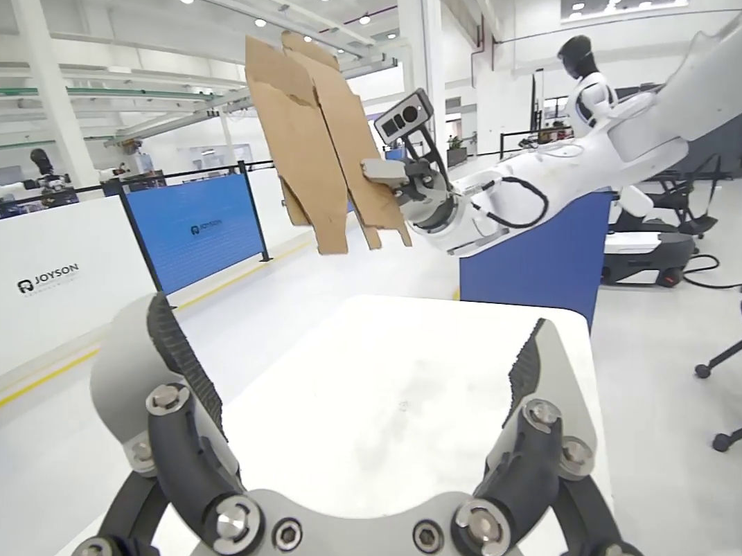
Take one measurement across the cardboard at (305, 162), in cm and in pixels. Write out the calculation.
True size ~ 17.1 cm
Endpoints: (267, 44), (334, 253)
Apparent size = sqrt((334 - 267)**2 + (253 - 44)**2) = 219 px
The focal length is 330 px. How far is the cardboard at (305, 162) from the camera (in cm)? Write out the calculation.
Depth = focal length * true size / apparent size = 330 * 17.1 / 219 = 25.8 cm
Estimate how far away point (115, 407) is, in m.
0.077
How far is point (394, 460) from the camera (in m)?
0.457
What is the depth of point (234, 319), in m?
2.696
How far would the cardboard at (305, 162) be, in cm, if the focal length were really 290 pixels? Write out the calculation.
Depth = focal length * true size / apparent size = 290 * 17.1 / 219 = 22.6 cm
